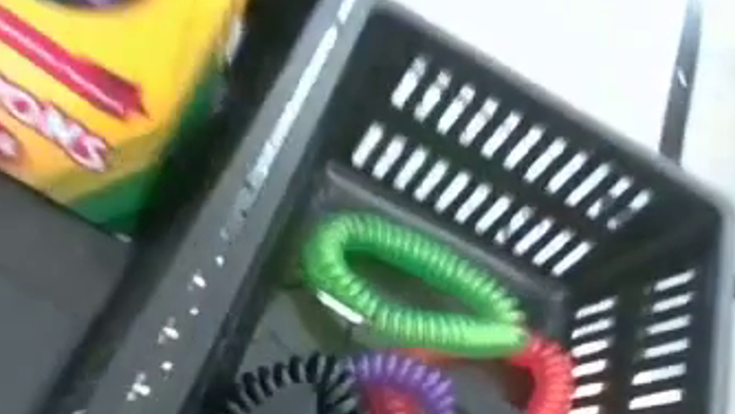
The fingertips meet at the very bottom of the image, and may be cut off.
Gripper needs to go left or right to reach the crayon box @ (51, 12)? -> Left
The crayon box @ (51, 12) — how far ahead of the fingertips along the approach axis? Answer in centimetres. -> ~3.3 cm
